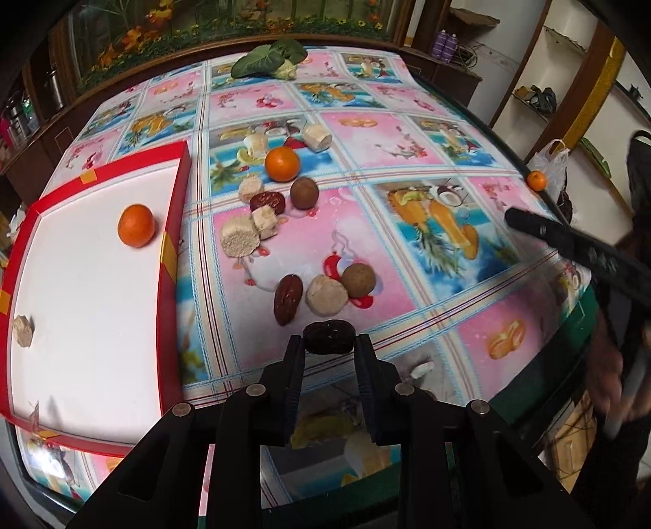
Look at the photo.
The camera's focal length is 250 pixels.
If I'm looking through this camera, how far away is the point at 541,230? 11.8 cm
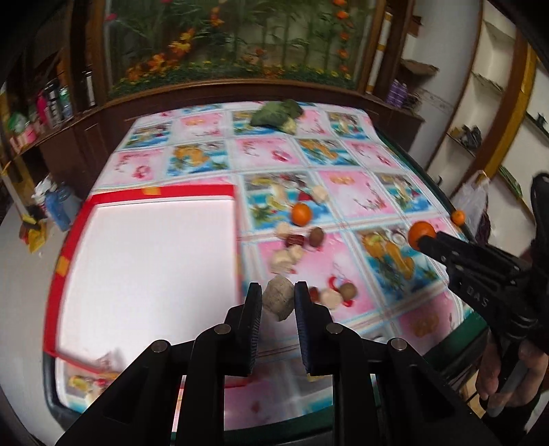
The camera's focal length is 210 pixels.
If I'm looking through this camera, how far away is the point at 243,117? 50.3 cm
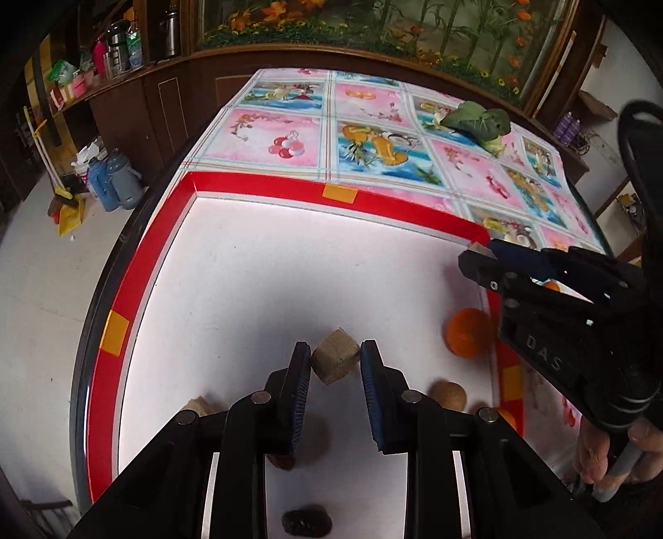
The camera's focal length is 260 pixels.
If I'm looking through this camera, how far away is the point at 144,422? 10.4 cm
